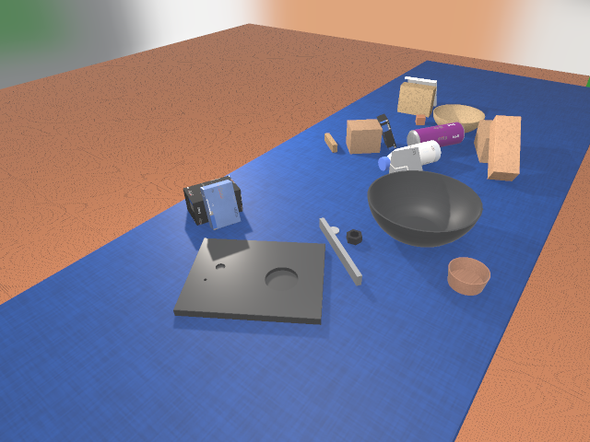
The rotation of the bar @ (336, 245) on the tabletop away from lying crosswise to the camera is 72°.
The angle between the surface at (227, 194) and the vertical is 18°.
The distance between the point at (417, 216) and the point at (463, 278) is 17 centimeters.
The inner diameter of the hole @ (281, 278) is 5 centimeters.
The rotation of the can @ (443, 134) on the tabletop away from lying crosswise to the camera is 20°.
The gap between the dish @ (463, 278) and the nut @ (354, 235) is 15 centimeters.
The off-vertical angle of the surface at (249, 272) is 90°.
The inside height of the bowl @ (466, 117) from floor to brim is 4 centimeters.
